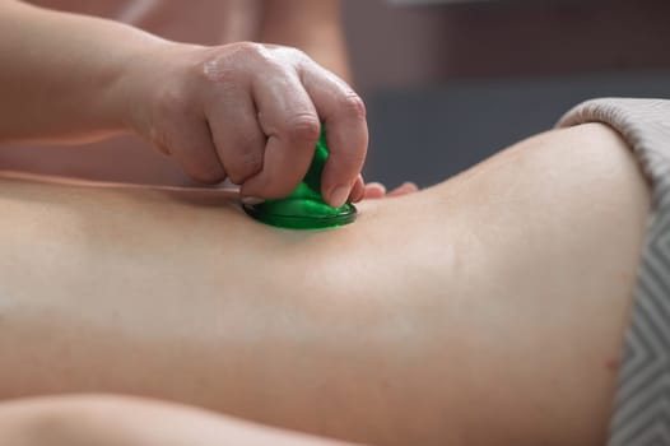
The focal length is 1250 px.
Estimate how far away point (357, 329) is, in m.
0.543
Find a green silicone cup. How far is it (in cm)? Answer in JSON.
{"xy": [305, 201], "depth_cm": 60.9}
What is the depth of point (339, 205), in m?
0.608
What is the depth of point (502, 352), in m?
0.531
